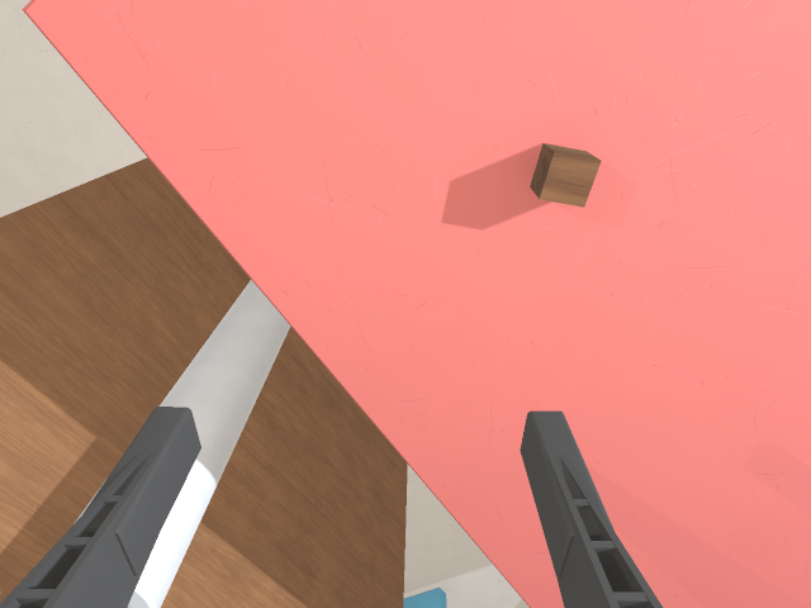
Only counting the approach direction, the cube is forward of the fingertip plane by 9.0 cm.
In the end effector's own frame, reaching the surface at (548, 142) takes a move of 7.3 cm right, 5.7 cm up and 10.9 cm forward.
To line up with the cube, the gripper must shift right.
Taken left-right from the claw, the surface at (573, 314) is located 9.8 cm right.
To reach the surface at (810, 18), the hand has to go right.
The approach-axis offset between the TCP and the surface at (573, 314) is 10.7 cm.
Moving straight along its axis, the tool tip reaches the level of the surface at (810, 18) after 10.6 cm.
